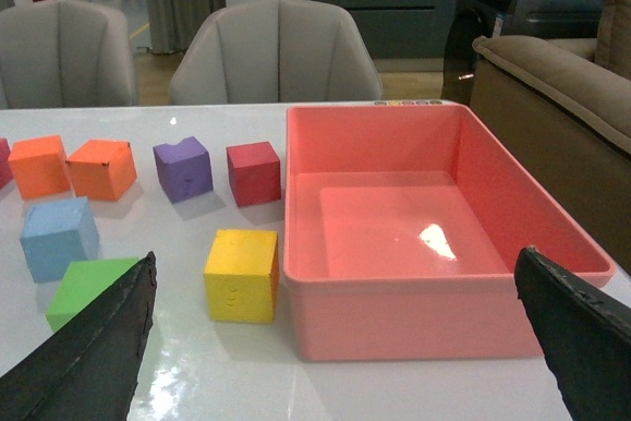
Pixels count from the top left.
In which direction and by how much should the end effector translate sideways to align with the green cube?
17.6 centimetres left
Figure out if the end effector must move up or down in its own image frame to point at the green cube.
Down
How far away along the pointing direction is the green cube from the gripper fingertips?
19.5 centimetres
